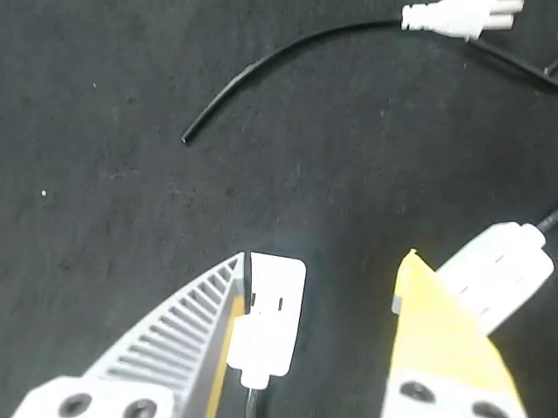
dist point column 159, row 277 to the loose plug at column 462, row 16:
19.0 cm.
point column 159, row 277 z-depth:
18.8 cm.
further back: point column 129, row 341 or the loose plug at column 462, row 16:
The loose plug at column 462, row 16.
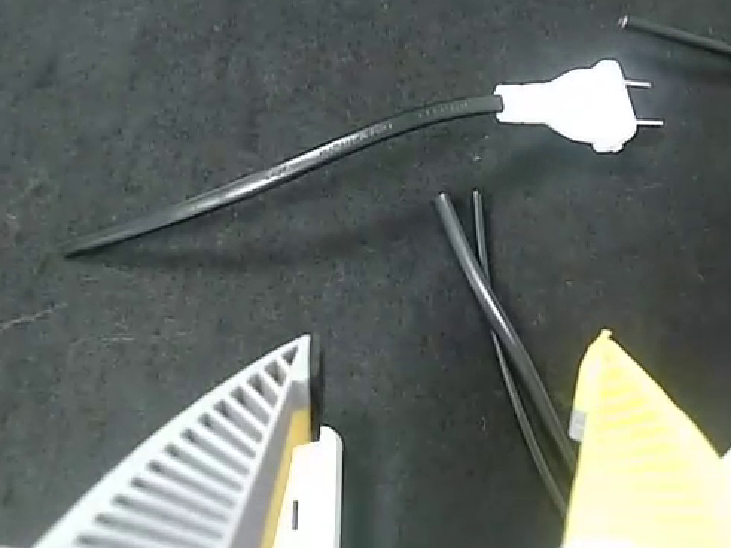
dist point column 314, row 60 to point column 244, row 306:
7.6 cm.
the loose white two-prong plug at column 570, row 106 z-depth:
18.0 cm.
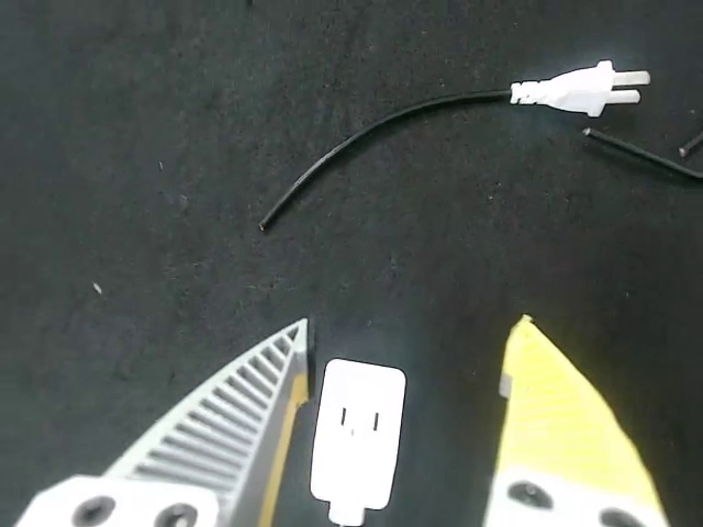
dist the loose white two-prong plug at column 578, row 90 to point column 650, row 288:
8.7 cm.
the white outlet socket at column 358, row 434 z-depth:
17.4 cm.
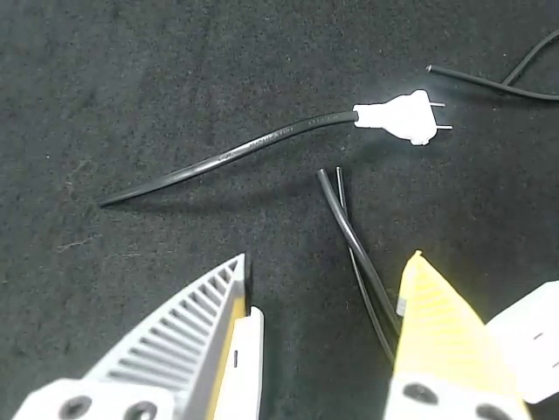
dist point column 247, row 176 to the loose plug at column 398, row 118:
7.4 cm.
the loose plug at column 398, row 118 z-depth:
18.0 cm.
